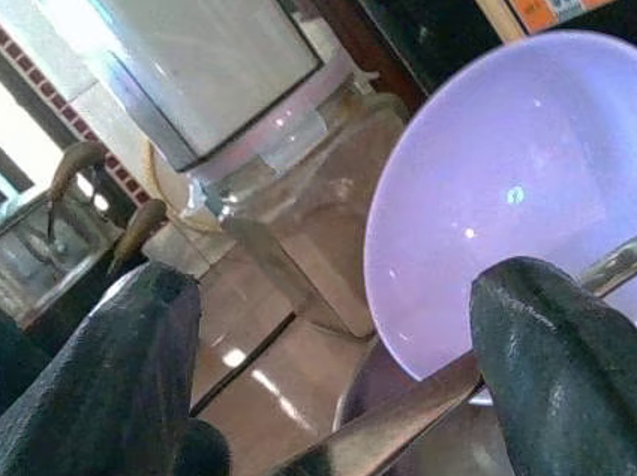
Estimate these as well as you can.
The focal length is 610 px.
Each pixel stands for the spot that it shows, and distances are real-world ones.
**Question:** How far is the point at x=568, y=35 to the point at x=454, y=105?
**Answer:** About 5.8cm

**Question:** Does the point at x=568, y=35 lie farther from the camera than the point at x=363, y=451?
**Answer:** Yes

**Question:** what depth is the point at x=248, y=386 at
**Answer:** About 43.6cm

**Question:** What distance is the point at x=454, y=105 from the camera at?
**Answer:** About 26.9cm

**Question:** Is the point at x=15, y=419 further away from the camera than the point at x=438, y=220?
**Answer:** No

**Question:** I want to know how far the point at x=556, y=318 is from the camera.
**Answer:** About 7.8cm

